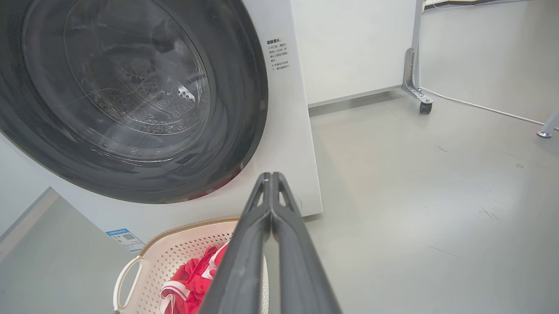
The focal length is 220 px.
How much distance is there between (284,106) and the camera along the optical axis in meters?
0.417

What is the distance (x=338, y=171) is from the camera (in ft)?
2.613

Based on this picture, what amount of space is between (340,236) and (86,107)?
25.38 inches

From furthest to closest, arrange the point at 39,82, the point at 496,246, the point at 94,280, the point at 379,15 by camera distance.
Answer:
the point at 379,15
the point at 94,280
the point at 496,246
the point at 39,82

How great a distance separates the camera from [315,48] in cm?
93.1

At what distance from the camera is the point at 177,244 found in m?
0.527

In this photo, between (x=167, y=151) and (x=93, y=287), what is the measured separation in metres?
0.539

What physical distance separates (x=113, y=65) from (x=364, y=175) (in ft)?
2.382

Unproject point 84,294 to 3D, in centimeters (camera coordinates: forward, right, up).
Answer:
(61.2, -57.5, -35.7)

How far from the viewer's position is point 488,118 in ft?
2.747

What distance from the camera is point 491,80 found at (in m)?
1.043

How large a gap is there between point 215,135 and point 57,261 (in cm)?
84.6

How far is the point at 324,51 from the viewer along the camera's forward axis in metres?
0.937

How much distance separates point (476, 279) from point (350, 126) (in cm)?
74.9

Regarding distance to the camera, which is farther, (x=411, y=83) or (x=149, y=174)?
(x=411, y=83)

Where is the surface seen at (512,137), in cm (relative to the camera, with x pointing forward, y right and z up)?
(72.7, 81.9, 12.9)

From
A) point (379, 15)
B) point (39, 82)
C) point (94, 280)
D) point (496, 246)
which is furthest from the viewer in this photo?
point (379, 15)

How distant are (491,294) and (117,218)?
0.852m

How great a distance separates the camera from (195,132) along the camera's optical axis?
43.1cm

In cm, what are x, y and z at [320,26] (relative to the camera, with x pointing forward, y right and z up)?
(87.8, 16.8, 60.6)

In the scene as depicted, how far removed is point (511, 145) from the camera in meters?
0.698

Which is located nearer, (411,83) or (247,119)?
(247,119)
